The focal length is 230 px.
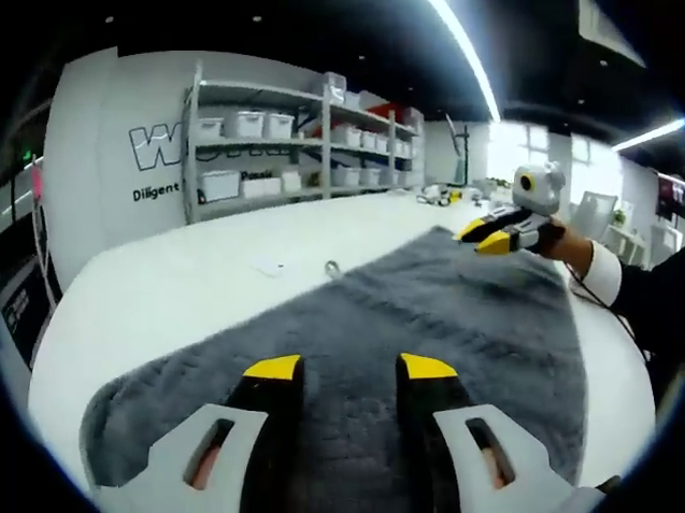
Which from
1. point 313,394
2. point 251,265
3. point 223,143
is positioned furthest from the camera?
point 223,143

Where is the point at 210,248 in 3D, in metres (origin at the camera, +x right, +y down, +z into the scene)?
(-0.295, -0.017, 0.449)

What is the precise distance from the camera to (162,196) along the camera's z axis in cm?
171.6

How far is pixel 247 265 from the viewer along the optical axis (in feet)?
1.19

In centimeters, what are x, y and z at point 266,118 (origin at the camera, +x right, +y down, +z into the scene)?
(-73.2, -130.7, 180.3)

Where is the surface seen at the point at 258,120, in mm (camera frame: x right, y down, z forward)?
(-765, -1225, 1708)

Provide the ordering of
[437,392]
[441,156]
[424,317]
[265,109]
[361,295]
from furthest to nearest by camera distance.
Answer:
[441,156]
[265,109]
[361,295]
[424,317]
[437,392]

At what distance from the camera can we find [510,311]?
0.21m

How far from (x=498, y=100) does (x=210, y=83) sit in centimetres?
527.1

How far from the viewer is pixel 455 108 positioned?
4.08 m

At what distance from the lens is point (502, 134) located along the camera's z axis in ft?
13.30

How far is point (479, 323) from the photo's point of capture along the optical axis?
20.3cm

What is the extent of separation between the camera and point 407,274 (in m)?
0.31

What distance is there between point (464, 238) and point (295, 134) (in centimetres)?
284.9

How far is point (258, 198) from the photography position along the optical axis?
2.15 metres

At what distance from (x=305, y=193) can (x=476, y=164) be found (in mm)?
4749

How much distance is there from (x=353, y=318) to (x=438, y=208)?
899 mm

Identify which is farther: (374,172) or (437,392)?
(374,172)

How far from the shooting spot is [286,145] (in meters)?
2.50

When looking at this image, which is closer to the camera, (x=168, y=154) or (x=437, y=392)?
(x=437, y=392)

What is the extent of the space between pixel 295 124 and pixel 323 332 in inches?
123.22

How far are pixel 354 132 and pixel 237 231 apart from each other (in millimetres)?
2756
